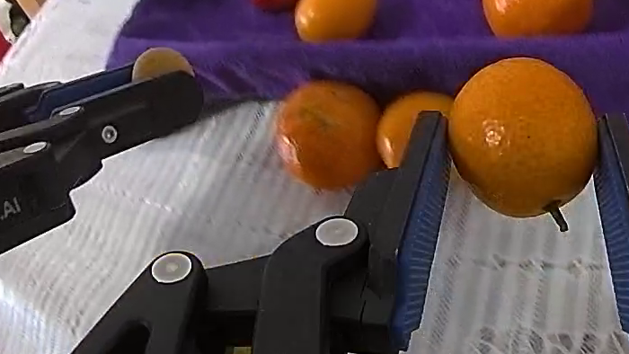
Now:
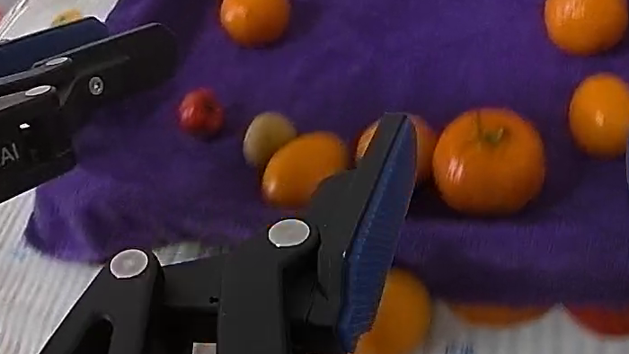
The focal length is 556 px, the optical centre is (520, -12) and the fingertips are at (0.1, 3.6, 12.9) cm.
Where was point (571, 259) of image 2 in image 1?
[621, 81]
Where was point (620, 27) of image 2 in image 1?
out of view
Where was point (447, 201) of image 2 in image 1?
[495, 30]
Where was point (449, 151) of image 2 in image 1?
out of view
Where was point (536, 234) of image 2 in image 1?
[585, 53]
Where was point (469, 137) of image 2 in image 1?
out of view
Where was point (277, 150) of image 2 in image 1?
[346, 5]
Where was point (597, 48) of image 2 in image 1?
out of view
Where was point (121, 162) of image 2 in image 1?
[193, 38]
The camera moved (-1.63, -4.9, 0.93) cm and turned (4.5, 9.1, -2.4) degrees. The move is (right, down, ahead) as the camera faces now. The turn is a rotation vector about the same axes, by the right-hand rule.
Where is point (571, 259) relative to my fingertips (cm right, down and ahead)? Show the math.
Same point in image 1: (621, 81)
Lens distortion: too large to triangulate
Depth ≈ 17.1 cm
Right of the camera ≈ 1.7 cm
Down from the camera ≈ 9.1 cm
Offset = (right, down, depth) − fingertips = (1.7, 9.1, 17.1) − (0.1, 3.6, 12.9) = (1.6, 5.5, 4.2) cm
Between the fingers? no
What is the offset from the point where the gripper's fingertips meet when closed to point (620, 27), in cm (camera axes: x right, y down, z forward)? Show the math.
Same point in image 1: out of view, so can't triangulate
Depth ≈ 27.1 cm
Right of the camera = (x − centre x) × depth ÷ focal length = (620 − 520) × 27.1 ÷ 556 = 4.9 cm
Down from the camera = (y − centre y) × depth ÷ focal length = (27 − (-12)) × 27.1 ÷ 556 = 1.9 cm
Offset = (right, down, depth) − fingertips = (4.9, 1.9, 27.1) − (0.1, 3.6, 12.9) = (4.8, -1.7, 14.2) cm
Between the fingers? no
